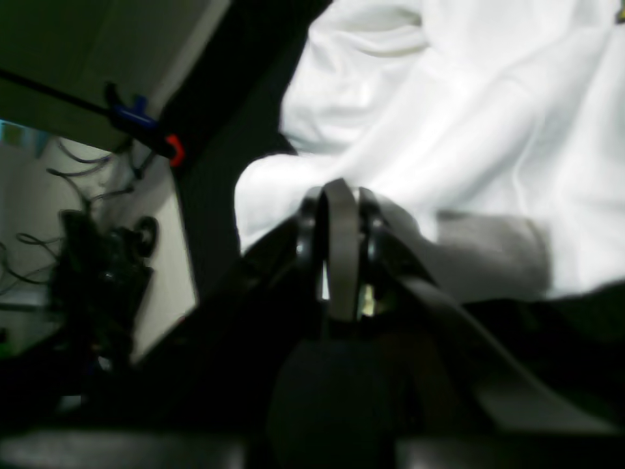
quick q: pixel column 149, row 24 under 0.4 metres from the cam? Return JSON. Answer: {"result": false}
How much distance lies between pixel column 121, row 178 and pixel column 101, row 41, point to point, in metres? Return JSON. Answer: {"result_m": 0.256}
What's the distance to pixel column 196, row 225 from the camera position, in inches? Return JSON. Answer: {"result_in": 19.8}
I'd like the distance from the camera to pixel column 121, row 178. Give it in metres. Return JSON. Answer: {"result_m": 0.738}
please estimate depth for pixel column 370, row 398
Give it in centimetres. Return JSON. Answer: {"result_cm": 26.2}
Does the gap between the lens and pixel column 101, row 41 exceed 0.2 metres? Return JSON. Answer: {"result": true}
